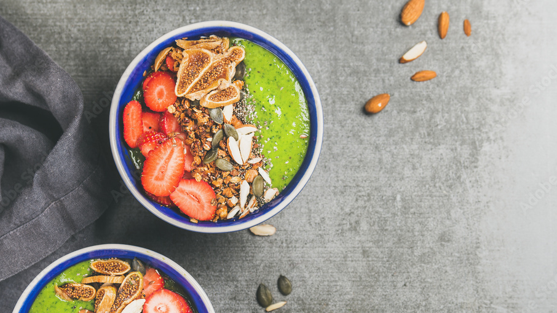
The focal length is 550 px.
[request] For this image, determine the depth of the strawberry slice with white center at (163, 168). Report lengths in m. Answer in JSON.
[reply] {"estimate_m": 0.365}
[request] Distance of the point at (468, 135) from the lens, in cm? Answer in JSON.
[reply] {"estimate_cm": 47.0}
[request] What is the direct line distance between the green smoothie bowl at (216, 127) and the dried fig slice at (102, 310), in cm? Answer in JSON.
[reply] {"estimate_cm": 14.7}
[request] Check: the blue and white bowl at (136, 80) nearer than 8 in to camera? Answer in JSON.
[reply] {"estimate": false}
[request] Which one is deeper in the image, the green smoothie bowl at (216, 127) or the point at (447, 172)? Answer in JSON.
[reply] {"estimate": "point at (447, 172)"}
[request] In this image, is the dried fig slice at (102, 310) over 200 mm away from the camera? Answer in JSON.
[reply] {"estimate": true}
